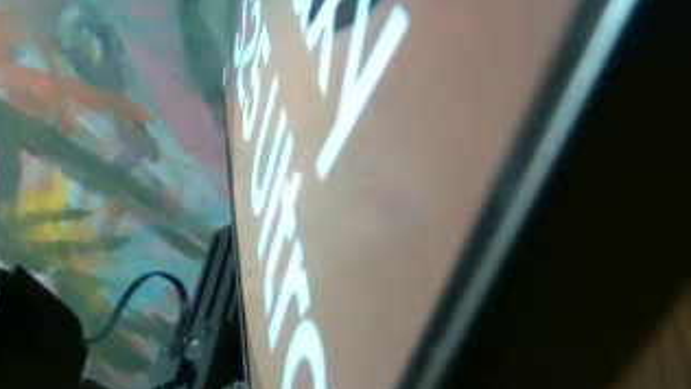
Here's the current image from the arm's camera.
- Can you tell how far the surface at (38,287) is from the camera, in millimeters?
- 339 mm from the camera.
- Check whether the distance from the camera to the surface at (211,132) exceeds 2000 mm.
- no
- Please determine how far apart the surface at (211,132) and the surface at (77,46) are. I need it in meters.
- Estimated: 0.215 m.
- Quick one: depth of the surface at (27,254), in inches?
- About 50.8 in.
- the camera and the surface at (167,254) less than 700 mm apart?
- no
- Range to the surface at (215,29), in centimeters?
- The camera is 86.6 cm from the surface at (215,29).
